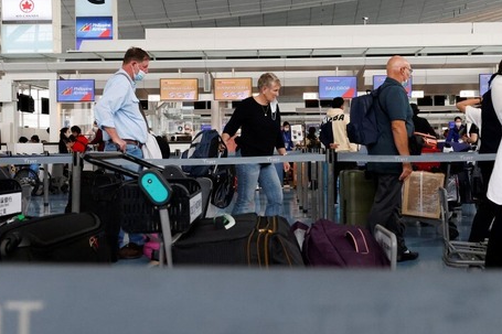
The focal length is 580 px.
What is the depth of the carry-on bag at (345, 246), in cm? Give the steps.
Edge pixels: (301, 252), (386, 254)
Actual size ≈ 34.2 cm
Size in the image = √((386 − 301)² + (254 − 252)²) = 85 px
Depth = focal length × actual size / size in the image = 580 × 34.2 / 85 = 233.4 cm
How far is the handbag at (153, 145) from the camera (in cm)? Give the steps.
Edge pixels: (150, 133), (153, 159)
Actual size ≈ 22.6 cm
Size in the image = √((153 − 150)² + (159 − 133)²) = 26 px
Depth = focal length × actual size / size in the image = 580 × 22.6 / 26 = 504.2 cm
